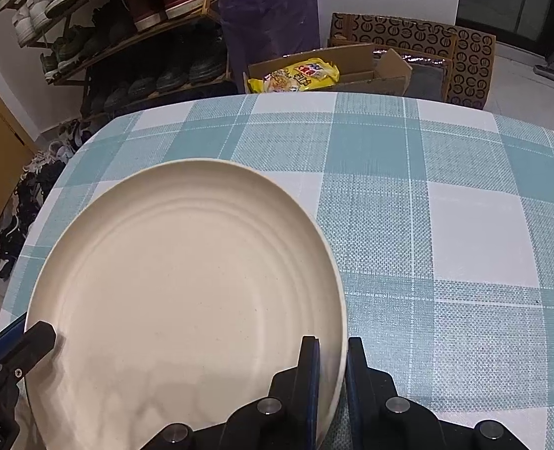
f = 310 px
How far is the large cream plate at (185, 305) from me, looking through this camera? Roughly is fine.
That's 0.16 m.
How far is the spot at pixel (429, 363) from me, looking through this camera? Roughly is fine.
That's 0.13 m.
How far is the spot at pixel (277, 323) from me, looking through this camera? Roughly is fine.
That's 0.14 m.
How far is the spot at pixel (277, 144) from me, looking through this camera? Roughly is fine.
That's 0.24 m.
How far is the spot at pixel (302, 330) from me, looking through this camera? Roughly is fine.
That's 0.13 m.
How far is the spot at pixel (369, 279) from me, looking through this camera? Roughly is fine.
That's 0.17 m.
